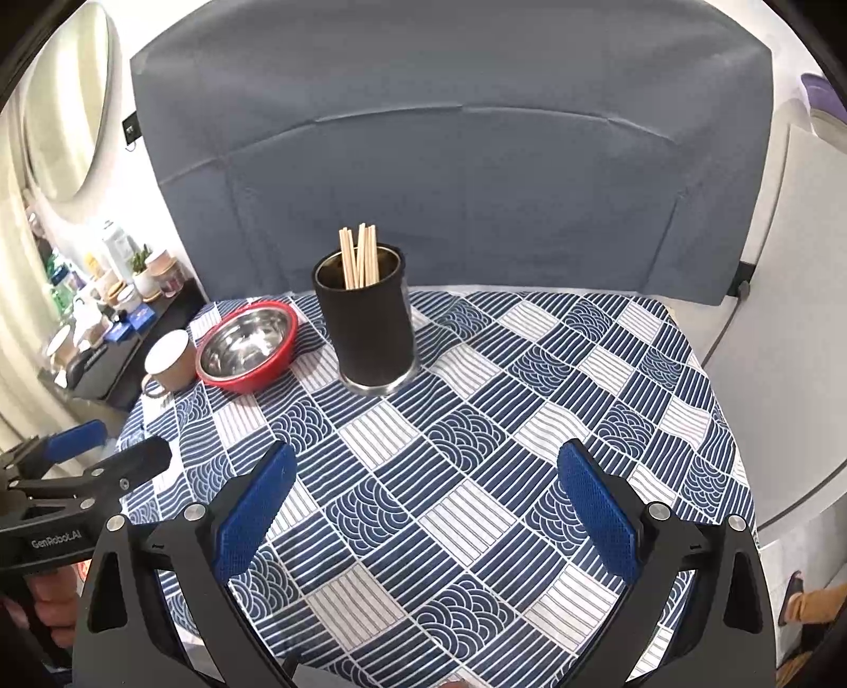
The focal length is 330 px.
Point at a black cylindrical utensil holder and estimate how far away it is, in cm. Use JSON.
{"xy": [369, 321], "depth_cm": 34.9}
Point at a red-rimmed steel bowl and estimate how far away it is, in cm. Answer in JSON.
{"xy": [248, 350], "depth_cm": 47.8}
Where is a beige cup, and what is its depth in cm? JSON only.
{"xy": [169, 364], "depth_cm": 40.5}
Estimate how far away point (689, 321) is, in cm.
52.1
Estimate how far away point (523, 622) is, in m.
0.21
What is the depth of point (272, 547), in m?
0.28
